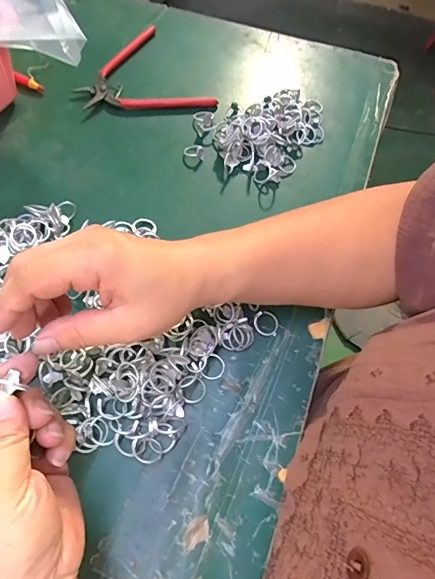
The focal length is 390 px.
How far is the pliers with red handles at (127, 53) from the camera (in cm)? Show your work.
Edge pixels: (84, 105), (217, 104)
Physical size: about 14.4 cm
Size in the image = sqrt((217 - 84)^2 + (105 - 104)^2) = 133 px
Distance = focal length * physical size / size in the image = 390 * 14.4 / 133 = 42.2 cm
